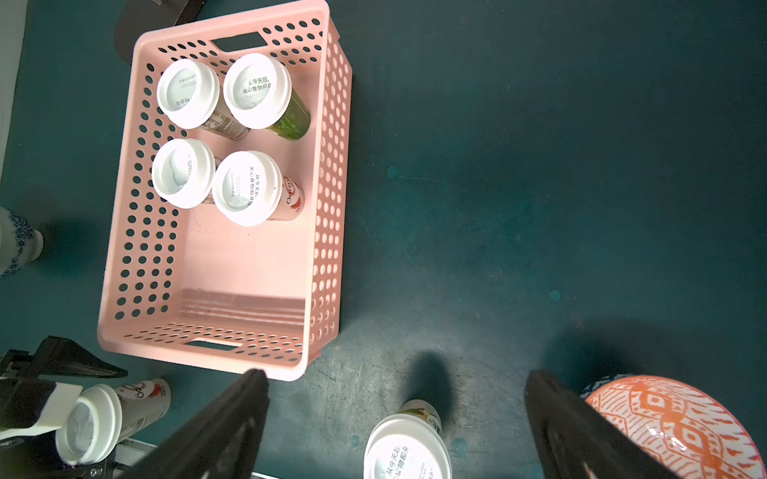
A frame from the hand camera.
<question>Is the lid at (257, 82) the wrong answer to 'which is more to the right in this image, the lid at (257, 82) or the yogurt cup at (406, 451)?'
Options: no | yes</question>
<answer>yes</answer>
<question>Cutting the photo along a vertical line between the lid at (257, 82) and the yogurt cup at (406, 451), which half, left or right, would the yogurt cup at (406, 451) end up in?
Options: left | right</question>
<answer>right</answer>
